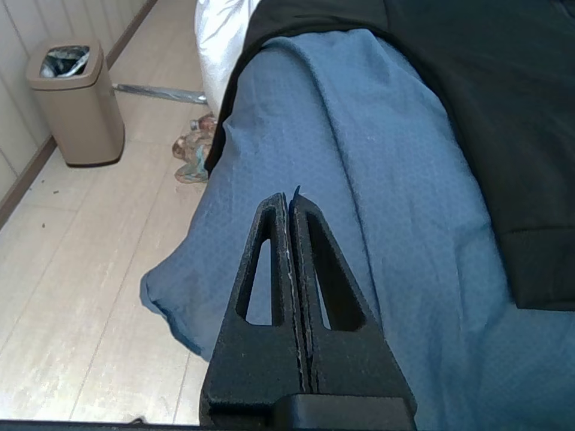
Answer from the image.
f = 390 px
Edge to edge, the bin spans 0.20 m.
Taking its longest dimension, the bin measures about 0.37 m.
